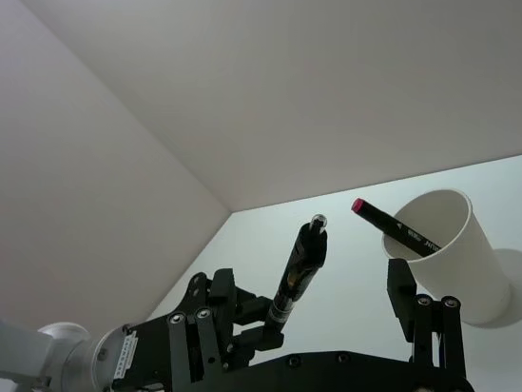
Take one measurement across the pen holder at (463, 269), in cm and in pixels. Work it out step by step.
Actual size: about 13.5 cm
Edges: (405, 205), (509, 300)
Size in the image = sqrt((509 - 405)^2 + (300 - 205)^2) = 141 px
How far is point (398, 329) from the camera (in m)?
0.418
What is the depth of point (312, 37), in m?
0.540
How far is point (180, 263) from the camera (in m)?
0.953
